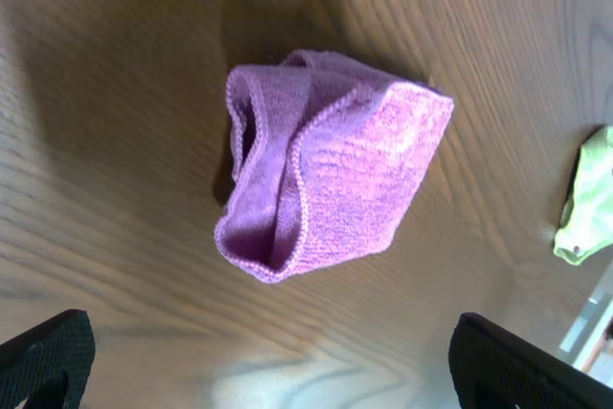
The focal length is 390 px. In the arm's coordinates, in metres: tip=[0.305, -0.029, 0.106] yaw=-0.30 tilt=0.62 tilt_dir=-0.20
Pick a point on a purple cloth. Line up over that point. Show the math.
Purple cloth: pixel (338, 126)
Going straight down, the gripper lands at: (120, 182)
Offset right in the picture: about 0.083 m
Offset up in the picture: about 0.028 m
Picture right, in the arm's axes = (cos(yaw), sin(yaw)) = (cos(-0.30), sin(-0.30)) = (0.955, -0.296)
Picture up, in the arm's axes = (-sin(yaw), cos(yaw)) = (0.296, 0.955)
Move = offset right * picture right + offset up * picture up = 0.083 * (0.955, -0.296) + 0.028 * (0.296, 0.955) = (0.088, 0.002) m
Target = tip + move = (0.305, -0.029) + (0.088, 0.002) = (0.393, -0.027) m
Distance to move = sqrt(0.088^2 + 0.002^2) = 0.088 m
Lined up before moving (within 0.02 m)? 0.088 >= 0.02, so no
